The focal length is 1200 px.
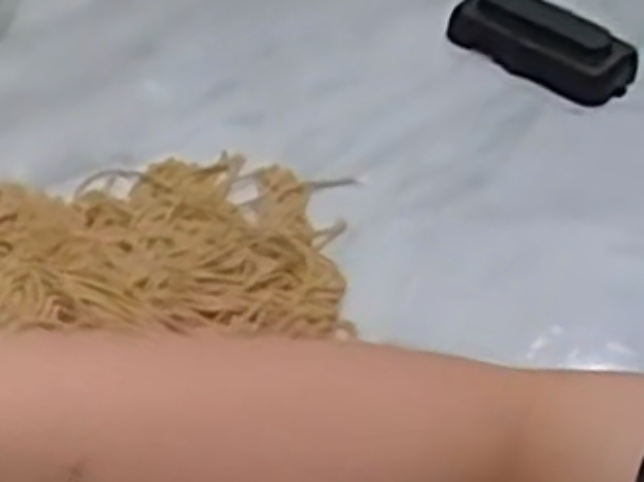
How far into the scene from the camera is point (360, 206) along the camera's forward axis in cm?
59.6

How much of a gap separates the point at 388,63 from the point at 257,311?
0.802 ft

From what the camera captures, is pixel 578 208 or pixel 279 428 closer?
pixel 279 428

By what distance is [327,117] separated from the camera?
2.164 feet

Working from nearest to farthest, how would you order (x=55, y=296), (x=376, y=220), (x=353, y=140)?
(x=55, y=296) < (x=376, y=220) < (x=353, y=140)

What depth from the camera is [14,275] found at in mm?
431

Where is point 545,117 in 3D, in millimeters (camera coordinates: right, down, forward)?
(121, -67, 659)

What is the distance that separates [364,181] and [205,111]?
107mm

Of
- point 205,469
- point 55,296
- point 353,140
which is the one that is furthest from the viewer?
point 353,140

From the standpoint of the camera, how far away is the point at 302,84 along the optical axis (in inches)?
26.83

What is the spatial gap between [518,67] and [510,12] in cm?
3.5

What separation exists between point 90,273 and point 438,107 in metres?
0.27

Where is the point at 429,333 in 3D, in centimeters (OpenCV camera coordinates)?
(5.1, 4.4, 57.1)

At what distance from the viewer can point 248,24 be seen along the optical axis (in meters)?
0.71

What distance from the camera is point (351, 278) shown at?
577mm

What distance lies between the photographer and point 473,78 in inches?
26.99

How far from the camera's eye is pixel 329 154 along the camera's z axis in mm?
649

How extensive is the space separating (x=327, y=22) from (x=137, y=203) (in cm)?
19.8

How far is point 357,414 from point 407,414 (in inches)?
0.60

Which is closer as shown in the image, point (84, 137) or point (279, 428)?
point (279, 428)

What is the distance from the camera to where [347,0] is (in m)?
0.74

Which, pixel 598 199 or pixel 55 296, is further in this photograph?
pixel 598 199

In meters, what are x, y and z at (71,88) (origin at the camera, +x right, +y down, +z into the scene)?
(-0.136, -0.082, 0.665)
